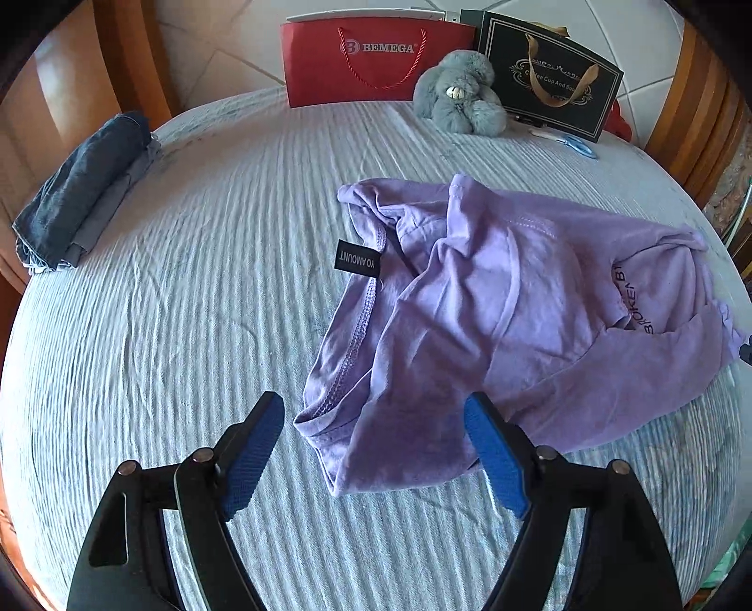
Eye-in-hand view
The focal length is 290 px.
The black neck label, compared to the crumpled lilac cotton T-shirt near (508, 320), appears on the left side in the image.
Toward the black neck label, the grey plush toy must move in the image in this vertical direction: down.
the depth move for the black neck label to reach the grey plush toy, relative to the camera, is farther
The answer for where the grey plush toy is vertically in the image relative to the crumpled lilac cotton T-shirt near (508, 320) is up.
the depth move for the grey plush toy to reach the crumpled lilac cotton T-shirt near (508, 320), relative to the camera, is closer
